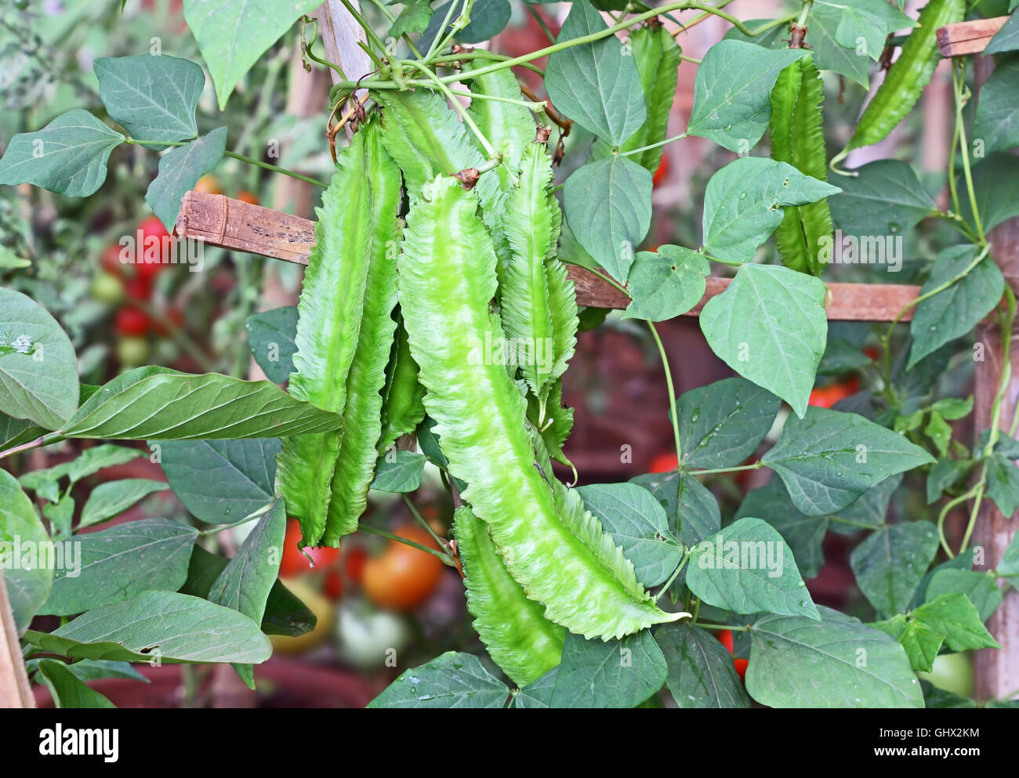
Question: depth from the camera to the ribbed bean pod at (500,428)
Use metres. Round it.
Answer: Approx. 0.37m

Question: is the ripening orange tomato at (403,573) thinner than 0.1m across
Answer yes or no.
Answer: Yes

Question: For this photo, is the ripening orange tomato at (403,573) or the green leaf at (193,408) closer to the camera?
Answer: The green leaf

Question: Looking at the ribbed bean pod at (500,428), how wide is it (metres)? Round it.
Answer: Approx. 0.03m

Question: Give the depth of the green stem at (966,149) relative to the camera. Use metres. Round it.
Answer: Approx. 0.49m

